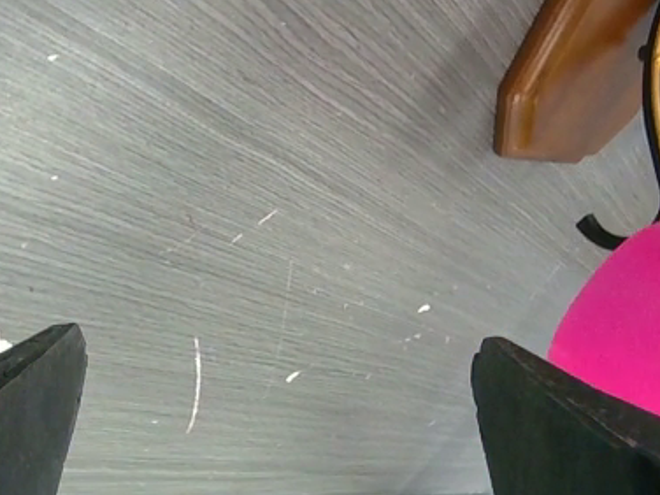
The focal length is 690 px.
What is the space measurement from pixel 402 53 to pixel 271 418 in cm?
24.7

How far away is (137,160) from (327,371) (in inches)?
9.02

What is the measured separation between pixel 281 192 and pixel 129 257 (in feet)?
0.251

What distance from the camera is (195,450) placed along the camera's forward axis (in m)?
0.411

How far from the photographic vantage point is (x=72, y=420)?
0.138 m

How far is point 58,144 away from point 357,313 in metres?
0.233

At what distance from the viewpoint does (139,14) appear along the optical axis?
22.6cm

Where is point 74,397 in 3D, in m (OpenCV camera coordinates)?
(-0.053, 0.031, 0.138)

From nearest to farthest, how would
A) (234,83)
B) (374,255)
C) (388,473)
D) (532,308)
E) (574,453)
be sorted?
(574,453) → (234,83) → (374,255) → (532,308) → (388,473)

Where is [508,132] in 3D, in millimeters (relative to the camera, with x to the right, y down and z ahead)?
(97, -63, 385)

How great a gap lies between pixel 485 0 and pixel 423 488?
1.778ft

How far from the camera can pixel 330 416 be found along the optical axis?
491 millimetres

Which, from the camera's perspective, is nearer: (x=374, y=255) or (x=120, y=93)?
(x=120, y=93)

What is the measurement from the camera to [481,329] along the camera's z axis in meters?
0.554

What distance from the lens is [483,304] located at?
0.528m

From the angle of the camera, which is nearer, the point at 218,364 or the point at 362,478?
the point at 218,364

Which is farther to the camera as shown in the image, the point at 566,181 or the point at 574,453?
the point at 566,181

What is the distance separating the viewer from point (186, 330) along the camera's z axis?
33.8 cm

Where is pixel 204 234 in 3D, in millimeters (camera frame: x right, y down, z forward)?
(-56, -6, 305)

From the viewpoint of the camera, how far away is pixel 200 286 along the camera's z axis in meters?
0.325

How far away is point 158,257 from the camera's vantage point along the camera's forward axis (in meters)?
0.297

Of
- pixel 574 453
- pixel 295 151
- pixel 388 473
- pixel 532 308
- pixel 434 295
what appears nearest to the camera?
pixel 574 453

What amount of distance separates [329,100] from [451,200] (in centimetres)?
13.7
